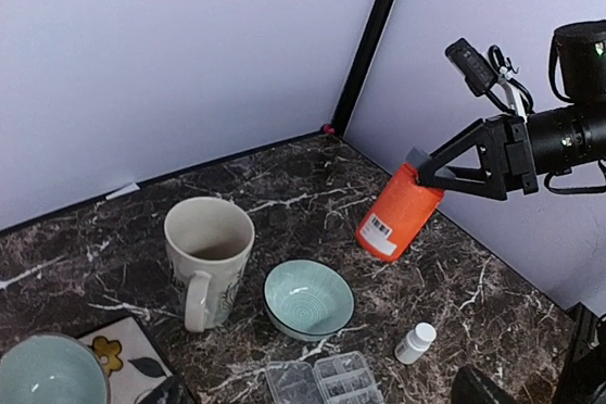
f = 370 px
The orange bottle and the mug differ in distance from the gripper's fingertips, and the farther object is the mug.
Which way the mug moves to reach the pale green bowl located at (310, 300), left or right in the image: right.
The pale green bowl located at (310, 300) is the target; the vertical direction the mug needs to travel in the image is down.
